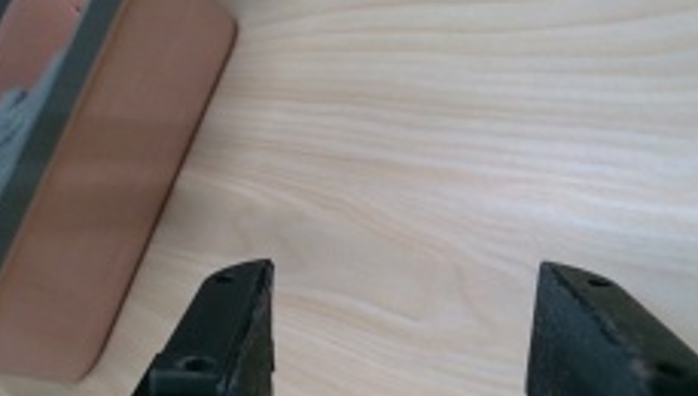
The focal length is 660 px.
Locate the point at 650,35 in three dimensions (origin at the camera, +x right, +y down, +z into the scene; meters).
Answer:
(0.102, -0.054, 0.230)

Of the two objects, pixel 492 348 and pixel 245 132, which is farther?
pixel 245 132

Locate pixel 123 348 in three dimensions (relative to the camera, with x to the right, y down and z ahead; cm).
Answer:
(-12.6, 8.4, 36.1)

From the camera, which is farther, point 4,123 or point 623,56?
point 4,123

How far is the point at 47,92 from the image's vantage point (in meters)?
0.328

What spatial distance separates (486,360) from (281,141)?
0.168 metres

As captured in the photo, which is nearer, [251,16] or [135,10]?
[135,10]

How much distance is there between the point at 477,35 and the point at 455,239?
9.1 cm

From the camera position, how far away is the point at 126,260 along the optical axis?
372mm

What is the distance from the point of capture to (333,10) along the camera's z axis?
1.176 ft

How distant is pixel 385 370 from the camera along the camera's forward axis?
24.3cm

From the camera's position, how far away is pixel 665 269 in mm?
194

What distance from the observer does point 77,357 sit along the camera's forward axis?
35.8 cm

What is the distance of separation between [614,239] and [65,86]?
26.5 cm

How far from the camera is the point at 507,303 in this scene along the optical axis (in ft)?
0.729

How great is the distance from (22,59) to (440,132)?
1.174 feet

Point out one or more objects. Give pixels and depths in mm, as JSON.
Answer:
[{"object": "bin", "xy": [150, 92], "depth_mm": 371}]

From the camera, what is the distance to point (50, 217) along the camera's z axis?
335mm
